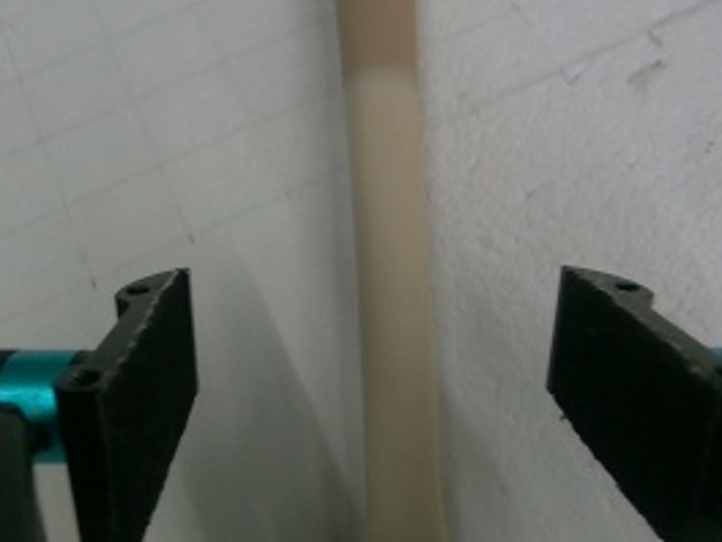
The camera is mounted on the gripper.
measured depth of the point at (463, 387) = 4.7 inches
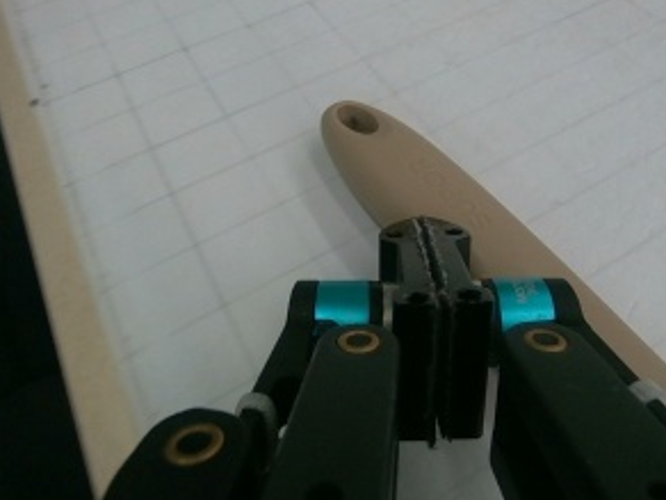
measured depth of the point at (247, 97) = 6.1 inches
